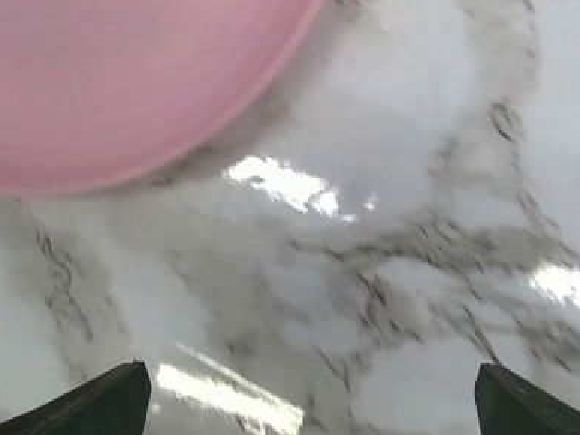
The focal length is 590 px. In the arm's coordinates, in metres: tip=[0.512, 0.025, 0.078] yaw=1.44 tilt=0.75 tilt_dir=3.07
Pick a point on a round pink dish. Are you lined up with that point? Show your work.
Round pink dish: pixel (27, 66)
Where the gripper would land if it went straight down: (326, 338)
Gap right in the picture ~ -0.101 m
Gap up in the picture ~ 0.093 m
Picture right, in the arm's axes = (cos(yaw), sin(yaw)) = (cos(1.44), sin(1.44)) = (0.130, 0.991)
Picture up, in the arm's axes = (-sin(yaw), cos(yaw)) = (-0.991, 0.130)
Move = gap right * picture right + gap up * picture up = -0.101 * (0.130, 0.991) + 0.093 * (-0.991, 0.130) = (-0.105, -0.088) m
Target = tip + move = (0.512, 0.025) + (-0.105, -0.088) = (0.407, -0.063) m
Length of the move = sqrt((-0.105)**2 + (-0.088)**2) = 0.137 m
Lined up (within 0.02 m)? 0.137 >= 0.02, so no
